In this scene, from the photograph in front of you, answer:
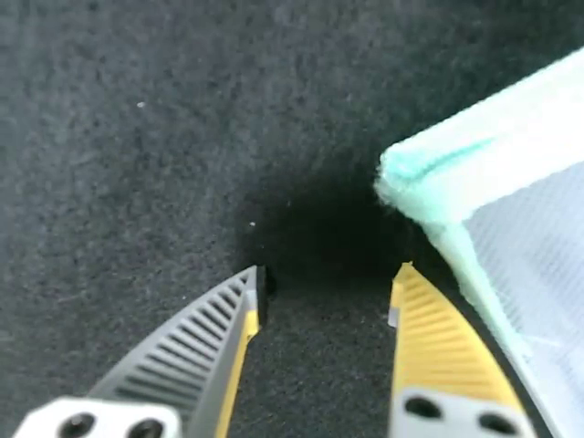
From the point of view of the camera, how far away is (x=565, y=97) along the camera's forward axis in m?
0.088

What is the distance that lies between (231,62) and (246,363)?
0.088 m

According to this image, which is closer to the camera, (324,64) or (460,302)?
(324,64)

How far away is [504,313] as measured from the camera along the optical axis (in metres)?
0.117

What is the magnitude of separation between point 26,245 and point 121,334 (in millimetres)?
36

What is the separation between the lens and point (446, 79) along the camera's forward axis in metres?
0.089

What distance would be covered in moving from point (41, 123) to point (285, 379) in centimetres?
9.9

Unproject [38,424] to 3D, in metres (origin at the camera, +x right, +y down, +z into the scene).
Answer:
(-0.039, 0.034, 0.067)

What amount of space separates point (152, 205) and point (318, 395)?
0.083 m

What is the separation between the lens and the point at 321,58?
86 millimetres

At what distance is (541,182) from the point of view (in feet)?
0.322

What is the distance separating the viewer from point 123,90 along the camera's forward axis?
0.089 meters

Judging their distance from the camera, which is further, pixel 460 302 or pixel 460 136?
pixel 460 302

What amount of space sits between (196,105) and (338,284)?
60 millimetres

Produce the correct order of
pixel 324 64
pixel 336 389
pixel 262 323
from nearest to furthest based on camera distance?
pixel 324 64 < pixel 262 323 < pixel 336 389

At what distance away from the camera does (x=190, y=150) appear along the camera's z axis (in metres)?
0.095

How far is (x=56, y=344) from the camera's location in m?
0.121

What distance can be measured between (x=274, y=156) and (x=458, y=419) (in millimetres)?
63

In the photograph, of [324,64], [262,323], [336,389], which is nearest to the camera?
[324,64]

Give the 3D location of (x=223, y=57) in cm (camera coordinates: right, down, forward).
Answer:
(-1.2, -3.2, 8.5)

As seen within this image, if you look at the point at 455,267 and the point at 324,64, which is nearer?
the point at 324,64

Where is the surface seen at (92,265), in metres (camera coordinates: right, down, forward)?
(-0.049, 0.014, 0.109)

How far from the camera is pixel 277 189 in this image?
0.328 ft
